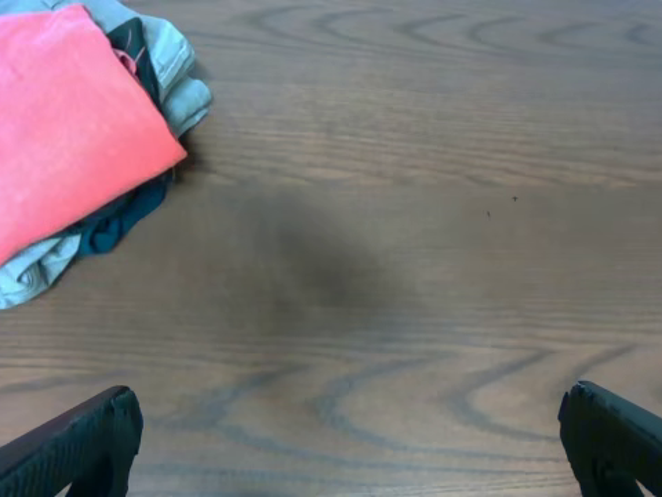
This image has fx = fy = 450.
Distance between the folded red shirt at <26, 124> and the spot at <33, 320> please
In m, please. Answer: 0.158
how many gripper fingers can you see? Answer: There are two gripper fingers in view.
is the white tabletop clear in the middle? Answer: Yes, but it's brown, not white.
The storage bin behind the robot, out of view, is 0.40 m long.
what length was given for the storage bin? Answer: The storage bin's length was given as 0.40 m.
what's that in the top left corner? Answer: a stack of folded fabric
